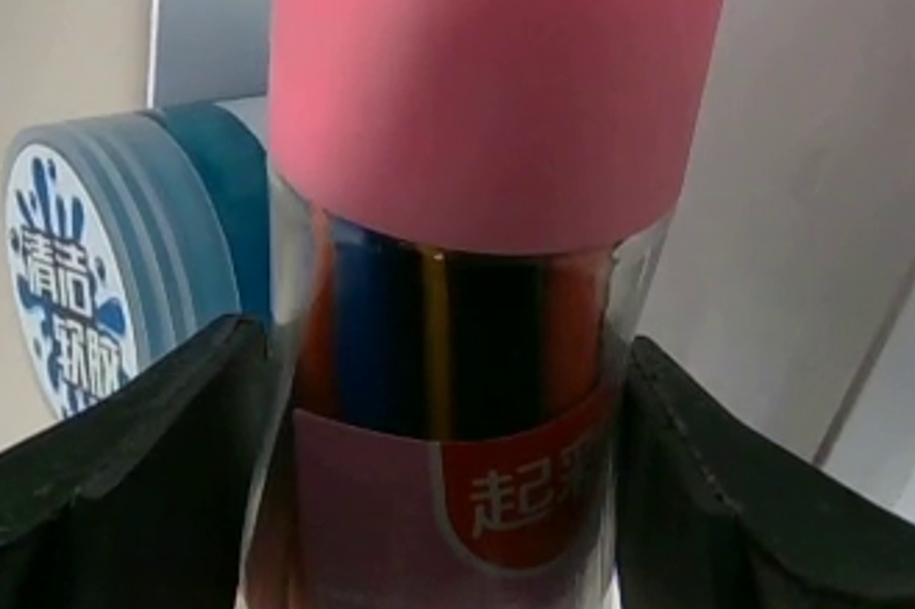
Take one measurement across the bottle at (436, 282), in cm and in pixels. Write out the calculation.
True span: about 4.1 cm
Opposite edges: (273, 272), (645, 295)
Span in the image = sqrt((645 - 273)^2 + (295 - 272)^2) = 373 px
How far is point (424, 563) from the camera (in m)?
0.12
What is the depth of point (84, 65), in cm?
30.0
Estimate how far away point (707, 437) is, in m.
0.10
